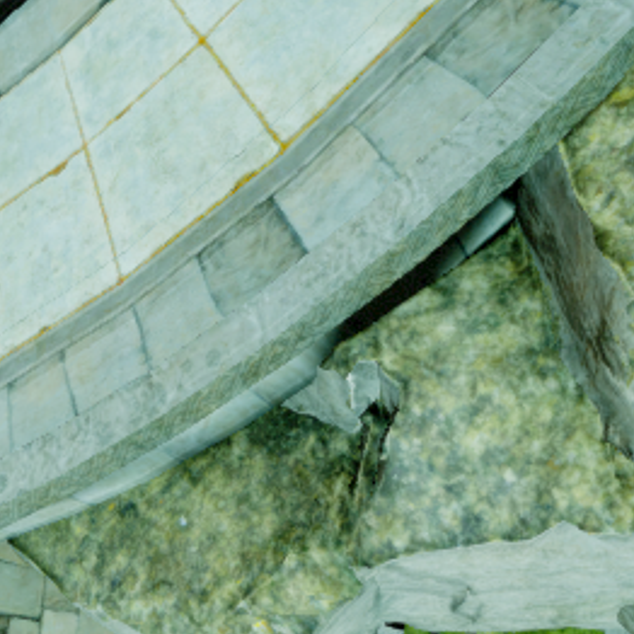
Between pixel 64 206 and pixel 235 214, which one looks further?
pixel 64 206

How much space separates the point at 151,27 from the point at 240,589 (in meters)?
3.21

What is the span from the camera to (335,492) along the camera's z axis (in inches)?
150

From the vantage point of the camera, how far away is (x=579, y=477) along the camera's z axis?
10.8ft

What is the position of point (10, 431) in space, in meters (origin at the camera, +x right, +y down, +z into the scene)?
(-1.58, 0.60, 3.85)

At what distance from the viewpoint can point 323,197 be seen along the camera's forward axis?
11.7 ft

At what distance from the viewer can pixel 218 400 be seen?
3372 millimetres

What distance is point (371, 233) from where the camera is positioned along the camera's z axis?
3.23 m

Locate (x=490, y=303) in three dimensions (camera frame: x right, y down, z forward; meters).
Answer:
(0.78, -0.03, 3.70)

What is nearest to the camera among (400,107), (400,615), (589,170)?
(589,170)

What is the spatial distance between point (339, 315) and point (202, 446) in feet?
4.18

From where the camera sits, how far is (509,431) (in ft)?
11.4

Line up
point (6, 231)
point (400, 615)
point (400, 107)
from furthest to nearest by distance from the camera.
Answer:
point (6, 231), point (400, 615), point (400, 107)

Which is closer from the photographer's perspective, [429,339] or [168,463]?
[429,339]

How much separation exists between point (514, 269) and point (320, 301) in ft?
3.47

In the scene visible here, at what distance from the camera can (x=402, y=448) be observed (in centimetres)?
358

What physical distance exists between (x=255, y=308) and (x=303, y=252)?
34cm

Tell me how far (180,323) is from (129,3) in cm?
235

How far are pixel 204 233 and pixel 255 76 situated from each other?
34.4 inches

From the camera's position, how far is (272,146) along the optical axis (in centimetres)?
388

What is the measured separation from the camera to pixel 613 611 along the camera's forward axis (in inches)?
162

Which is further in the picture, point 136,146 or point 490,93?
point 136,146

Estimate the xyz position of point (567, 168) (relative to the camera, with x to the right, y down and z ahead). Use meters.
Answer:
(0.97, -0.54, 3.29)
